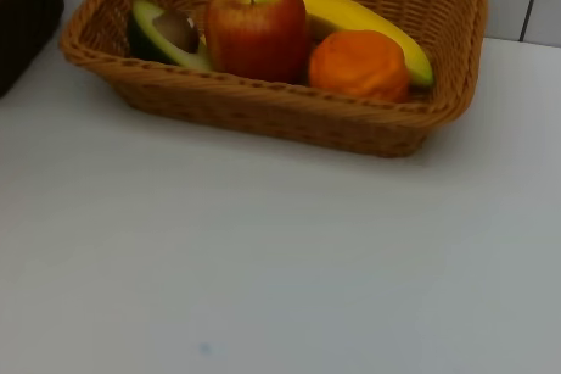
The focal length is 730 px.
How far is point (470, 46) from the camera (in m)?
0.549
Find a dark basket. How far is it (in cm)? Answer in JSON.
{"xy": [4, 17], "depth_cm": 53.1}
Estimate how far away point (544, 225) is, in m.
0.522
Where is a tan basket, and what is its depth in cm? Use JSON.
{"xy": [259, 115], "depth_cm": 53.5}
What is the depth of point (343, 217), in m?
0.517
